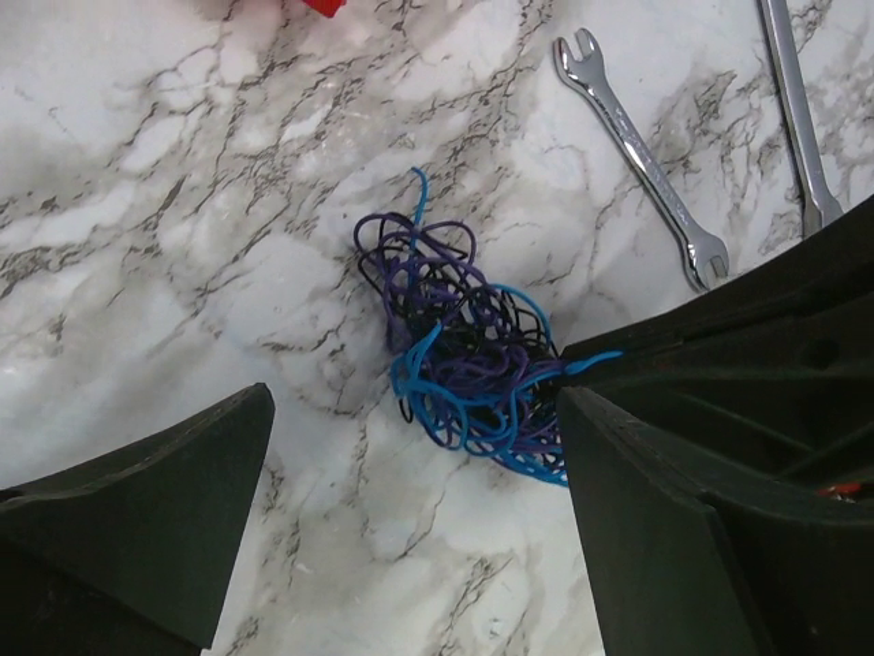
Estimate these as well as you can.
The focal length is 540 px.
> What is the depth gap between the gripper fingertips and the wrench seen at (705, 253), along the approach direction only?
I'd say 130 mm.
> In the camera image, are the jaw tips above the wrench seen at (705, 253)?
No.
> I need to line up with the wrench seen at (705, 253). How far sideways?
Roughly 146 mm to the right for the wrench seen at (705, 253).
